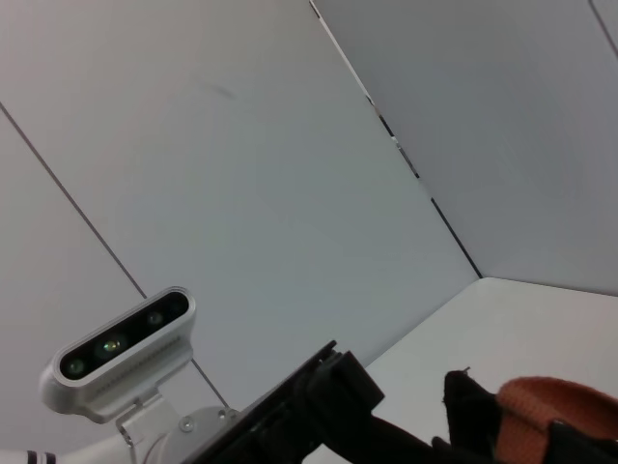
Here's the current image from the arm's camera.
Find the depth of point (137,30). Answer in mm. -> Around 766 mm.
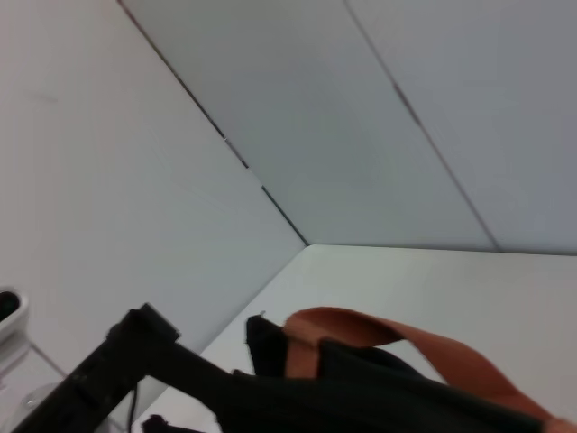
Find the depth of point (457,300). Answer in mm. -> Around 562 mm.
